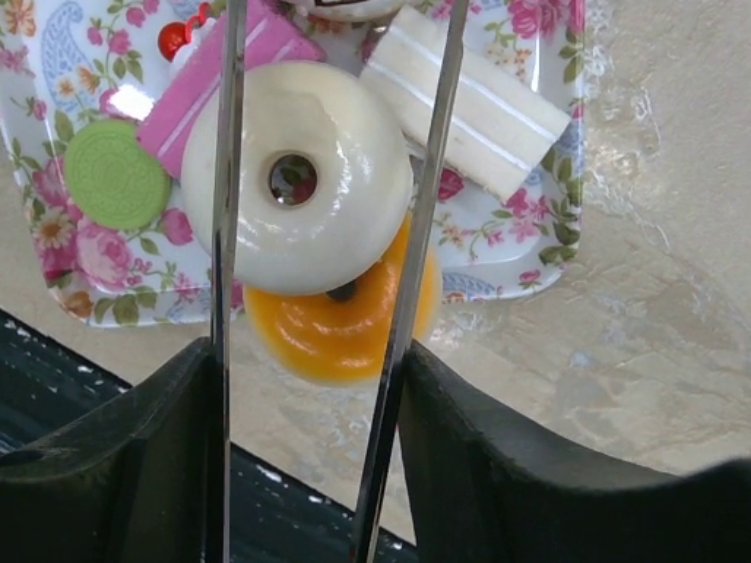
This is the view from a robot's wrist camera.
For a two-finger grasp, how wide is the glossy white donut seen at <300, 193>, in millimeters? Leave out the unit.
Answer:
50
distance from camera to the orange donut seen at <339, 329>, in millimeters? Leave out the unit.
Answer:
197
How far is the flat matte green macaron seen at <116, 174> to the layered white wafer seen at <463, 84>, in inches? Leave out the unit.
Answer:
5.3
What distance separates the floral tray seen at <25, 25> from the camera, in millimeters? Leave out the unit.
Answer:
219
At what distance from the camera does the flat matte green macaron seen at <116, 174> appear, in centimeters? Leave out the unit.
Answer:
22.7
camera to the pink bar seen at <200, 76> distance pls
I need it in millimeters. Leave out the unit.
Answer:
190
